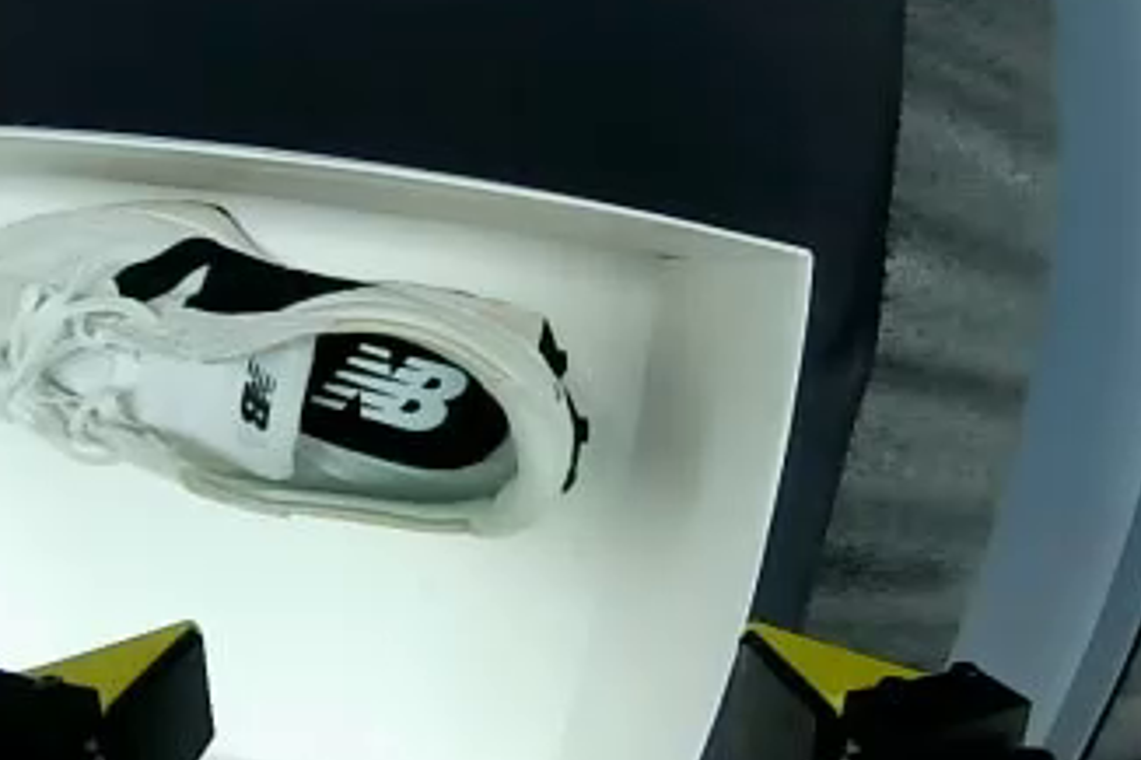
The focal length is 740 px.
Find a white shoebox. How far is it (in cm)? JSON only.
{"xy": [463, 723], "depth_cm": 35.1}
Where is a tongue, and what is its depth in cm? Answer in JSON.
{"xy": [239, 411], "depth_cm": 24.6}
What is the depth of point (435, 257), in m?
0.327
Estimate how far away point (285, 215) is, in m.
0.322
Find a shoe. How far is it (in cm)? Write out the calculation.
Pixel: (127, 330)
Opposite edges: (221, 500), (291, 269)
Span in pixels = √((291 − 221)² + (500 − 269)²) = 241 px
True span ≈ 8.7 cm
Depth = focal length × true span / span in pixels = 740 × 8.7 / 241 = 26.7 cm
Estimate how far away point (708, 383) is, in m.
0.256
